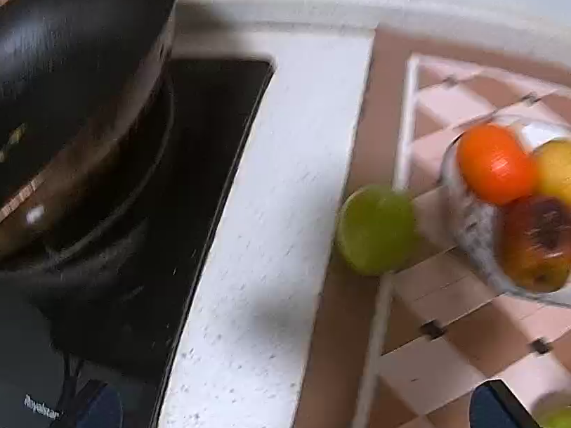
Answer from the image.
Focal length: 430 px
I need the orange near (494,165) at the green lime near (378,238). Do I move it left or right in the picture? Answer in JSON.
=> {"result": "left"}
Is the width of the green lime over 3.6 cm? Answer in JSON.
=> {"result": true}
Looking at the frame, which way is the green lime from the orange near (494,165), up or down? Answer in JSON.
=> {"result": "down"}
